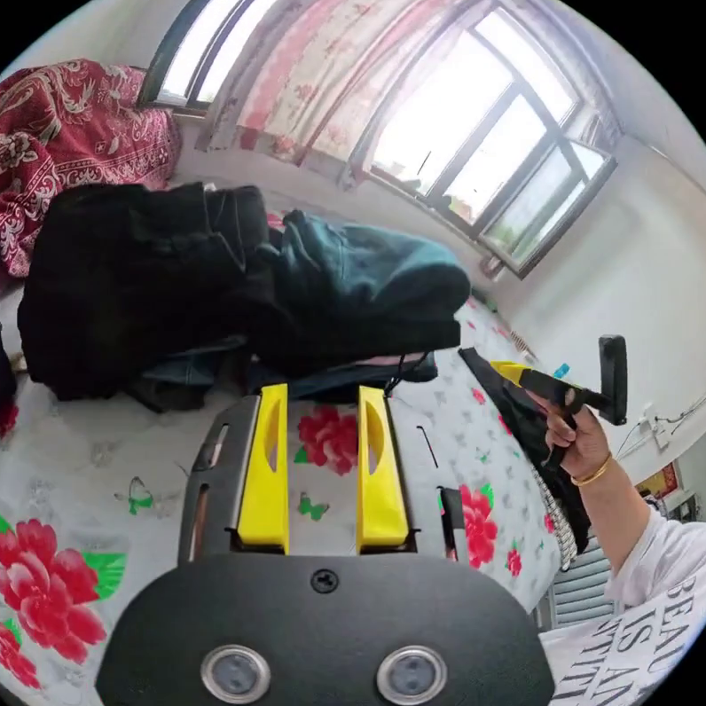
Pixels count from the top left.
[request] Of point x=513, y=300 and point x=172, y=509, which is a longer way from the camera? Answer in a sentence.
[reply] That would be point x=513, y=300.
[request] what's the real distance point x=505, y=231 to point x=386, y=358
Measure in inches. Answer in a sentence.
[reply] It comes to 76.3 inches.
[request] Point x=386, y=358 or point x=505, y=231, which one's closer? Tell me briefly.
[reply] Point x=386, y=358, it seems.
